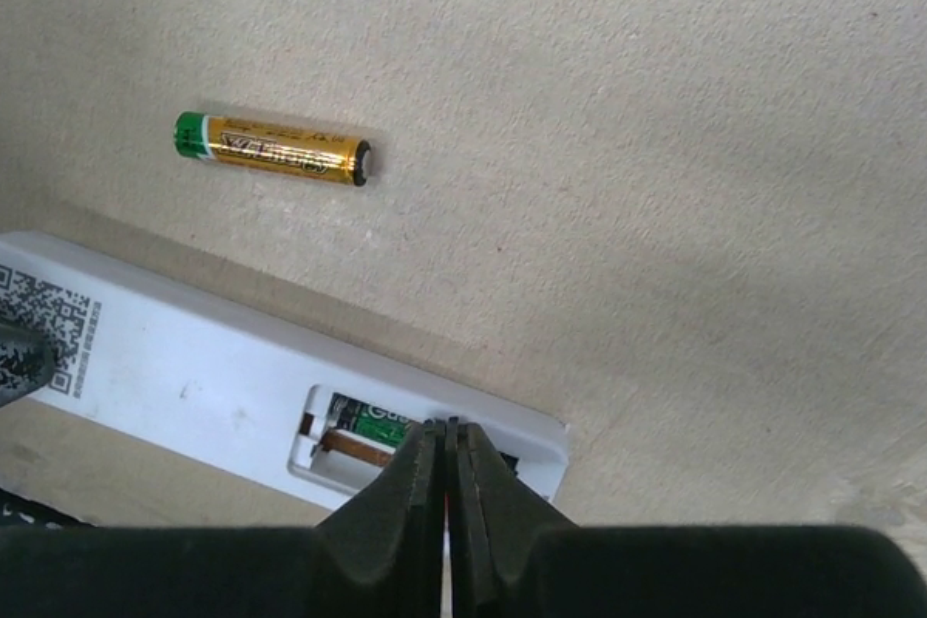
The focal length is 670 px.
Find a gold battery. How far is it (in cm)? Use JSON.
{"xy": [319, 155], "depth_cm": 14.2}
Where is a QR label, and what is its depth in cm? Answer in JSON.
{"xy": [27, 302], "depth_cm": 15.6}
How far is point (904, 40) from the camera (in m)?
0.12
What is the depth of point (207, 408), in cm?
15.9
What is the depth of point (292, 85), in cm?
14.7
